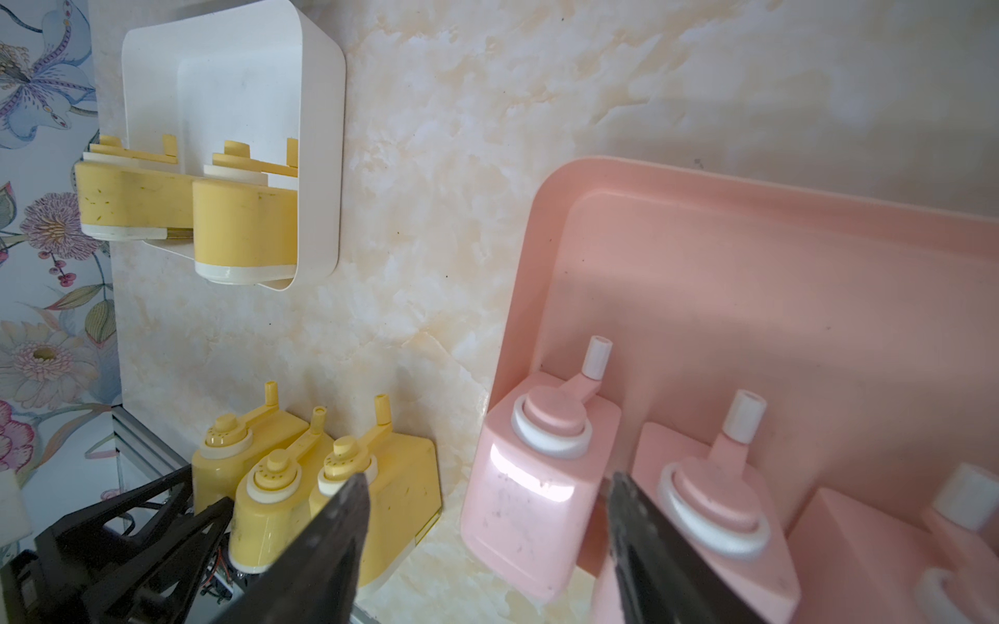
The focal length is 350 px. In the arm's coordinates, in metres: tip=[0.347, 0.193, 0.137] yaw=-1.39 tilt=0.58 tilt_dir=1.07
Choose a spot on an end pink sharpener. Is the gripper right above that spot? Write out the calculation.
End pink sharpener: at (549, 430)
Where the gripper would land: (551, 417)
Offset right in the image ~ 0.000 m
Offset up in the image ~ -0.004 m
Image right, in the arm's axes = (cos(yaw), sin(yaw)) = (cos(-1.39), sin(-1.39)) = (0.180, -0.984)
Image up, in the arm's axes = (-sin(yaw), cos(yaw)) = (0.984, 0.180)
Move = offset right * image right + offset up * image up = 0.000 * (0.180, -0.984) + (-0.004) * (0.984, 0.180) = (-0.004, -0.001) m
Target = tip + move = (0.347, 0.193) + (-0.004, -0.001) = (0.343, 0.192) m
Distance to move = sqrt((-0.004)**2 + (-0.001)**2) = 0.004 m
Lined up (within 0.02 m)? 0.004 < 0.02, so yes
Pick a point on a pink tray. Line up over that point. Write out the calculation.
Pink tray: at (817, 300)
Where the gripper would land: (551, 417)
Offset right in the image ~ 0.099 m
Offset up in the image ~ 0.045 m
Image right, in the arm's axes = (cos(yaw), sin(yaw)) = (cos(-1.39), sin(-1.39)) = (0.180, -0.984)
Image up, in the arm's axes = (-sin(yaw), cos(yaw)) = (0.984, 0.180)
Move = offset right * image right + offset up * image up = 0.099 * (0.180, -0.984) + 0.045 * (0.984, 0.180) = (0.062, -0.089) m
Target = tip + move = (0.347, 0.193) + (0.062, -0.089) = (0.409, 0.104) m
Distance to move = sqrt(0.062**2 + (-0.089)**2) = 0.108 m
Lined up already (within 0.02 m)? 0.108 >= 0.02, so no
